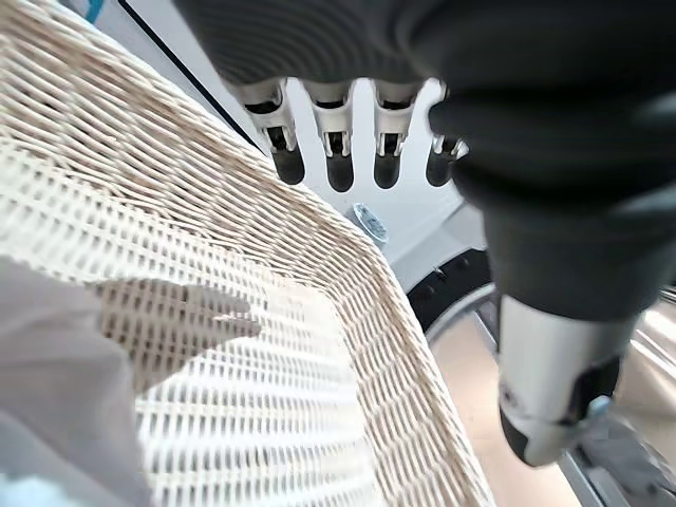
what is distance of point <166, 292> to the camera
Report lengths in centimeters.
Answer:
19.9 cm.
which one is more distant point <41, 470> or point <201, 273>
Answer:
Point <201, 273>.
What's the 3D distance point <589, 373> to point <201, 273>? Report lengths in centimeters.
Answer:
21.9 cm.
